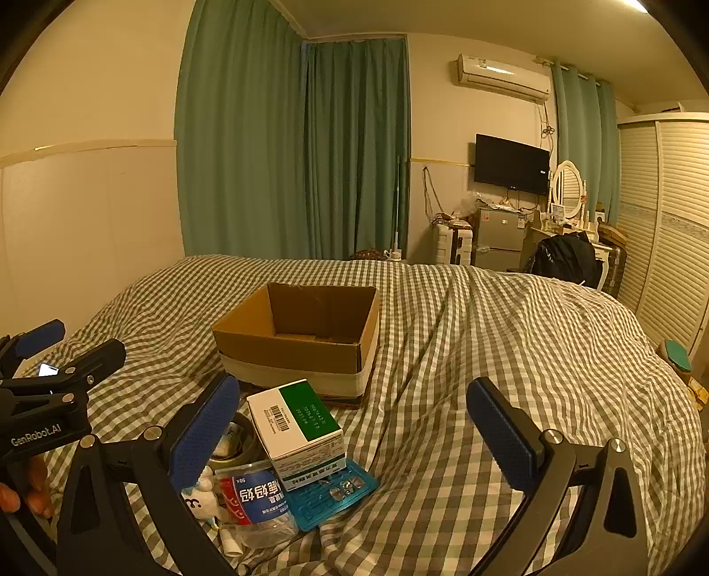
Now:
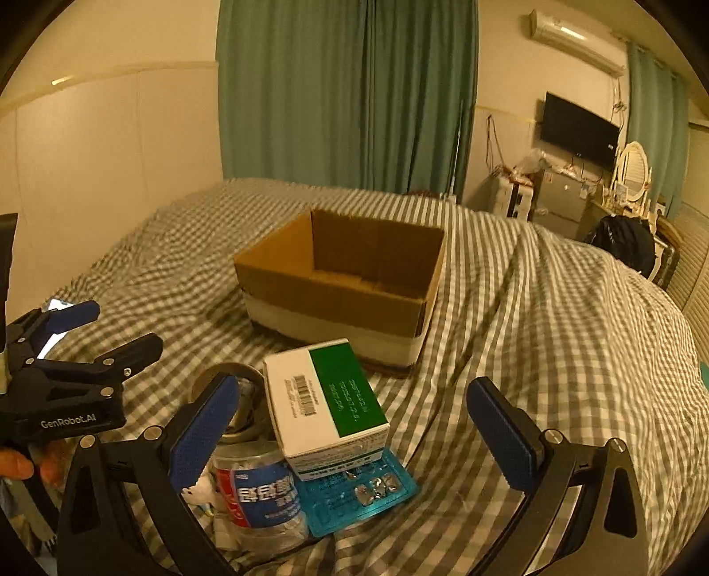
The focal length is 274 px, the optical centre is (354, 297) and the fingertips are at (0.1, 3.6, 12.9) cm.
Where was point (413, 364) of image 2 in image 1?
[361, 395]
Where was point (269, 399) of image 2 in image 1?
[254, 424]
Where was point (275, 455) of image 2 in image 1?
[264, 464]
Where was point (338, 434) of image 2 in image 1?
[306, 440]
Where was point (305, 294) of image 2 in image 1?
[271, 350]
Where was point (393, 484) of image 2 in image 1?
[359, 483]
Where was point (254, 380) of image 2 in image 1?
[239, 422]
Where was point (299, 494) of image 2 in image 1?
[286, 499]
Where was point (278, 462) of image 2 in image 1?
[267, 469]
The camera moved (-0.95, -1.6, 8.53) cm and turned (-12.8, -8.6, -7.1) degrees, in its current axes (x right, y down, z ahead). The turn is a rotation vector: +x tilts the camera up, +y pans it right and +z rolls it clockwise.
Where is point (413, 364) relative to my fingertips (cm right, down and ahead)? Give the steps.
In image 1: (361, 395)
Lens distortion: too large to triangulate
Depth by eye: about 27.2 cm
Right of the camera: about 6.0 cm
Down from the camera: about 6.9 cm
From the fingertips = (right, down, depth) - fingertips = (6.0, 6.9, 27.2) - (0.1, 3.6, 12.9) = (5.9, 3.3, 14.3) cm
Between the fingers? no
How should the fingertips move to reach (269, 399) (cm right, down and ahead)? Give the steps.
In image 1: (254, 424)
Lens distortion: too large to triangulate
Depth by eye: about 18.1 cm
Right of the camera: about -6.1 cm
Down from the camera: about 7.4 cm
From the fingertips = (right, down, depth) - fingertips = (-6.1, 7.4, 18.1) - (0.1, 3.6, 12.9) = (-6.2, 3.8, 5.2) cm
Between the fingers? no
